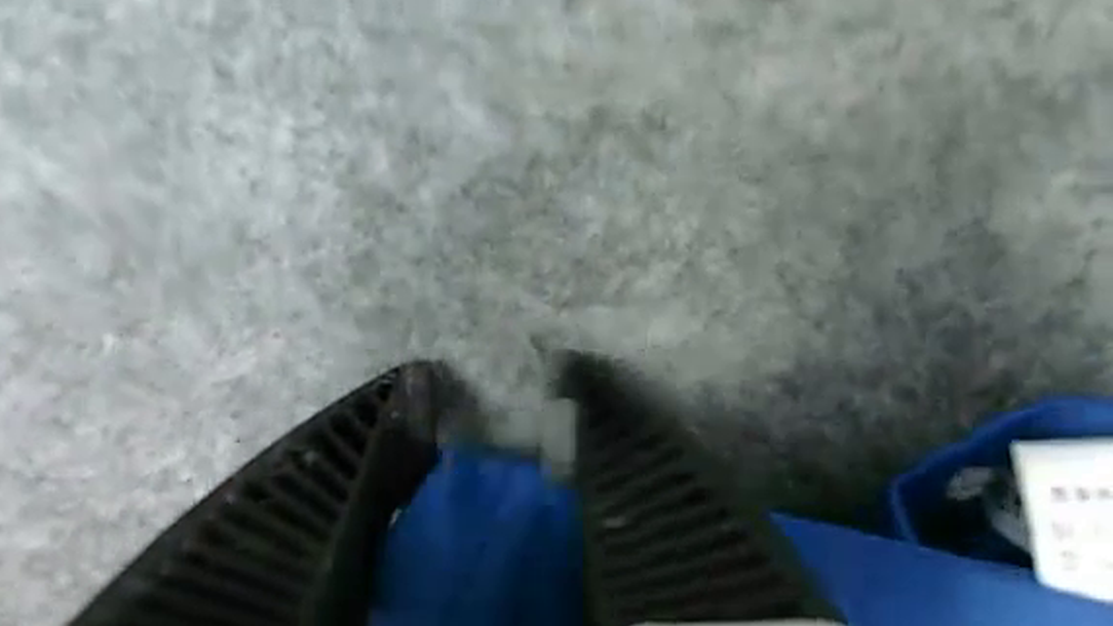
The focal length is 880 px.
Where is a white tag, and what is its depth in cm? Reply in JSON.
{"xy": [1063, 474], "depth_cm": 10.2}
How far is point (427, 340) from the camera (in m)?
0.116
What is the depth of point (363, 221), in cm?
11.1
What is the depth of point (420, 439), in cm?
11.3
